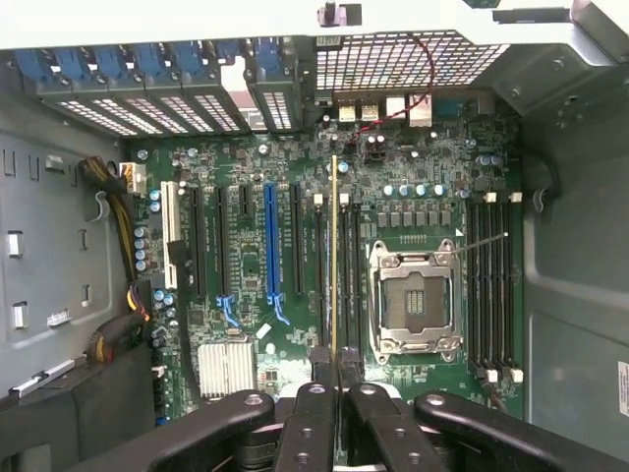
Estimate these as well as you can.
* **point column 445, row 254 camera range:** 0.316 meters
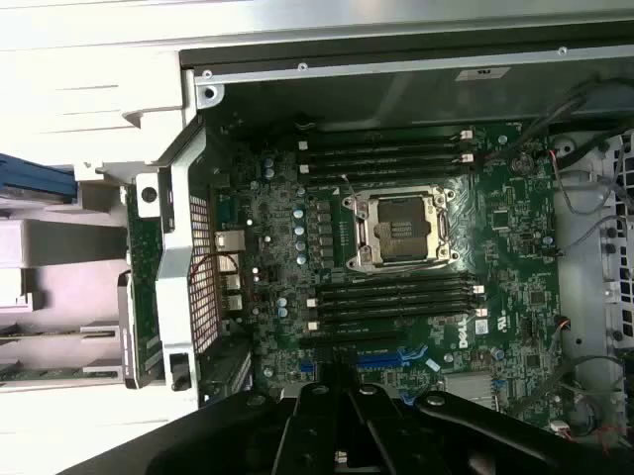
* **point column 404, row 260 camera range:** 0.352 meters
